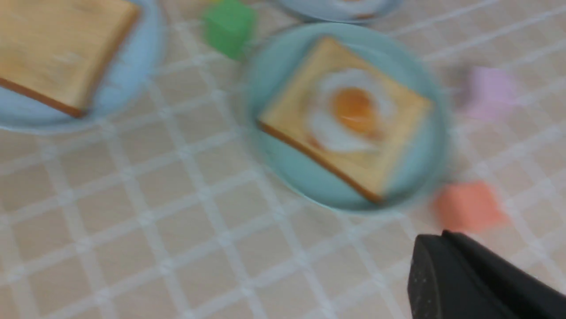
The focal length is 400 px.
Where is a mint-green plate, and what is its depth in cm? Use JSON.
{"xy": [274, 64], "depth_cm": 37.4}
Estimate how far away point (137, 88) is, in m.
0.346
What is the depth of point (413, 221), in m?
0.342
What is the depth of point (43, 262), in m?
0.288
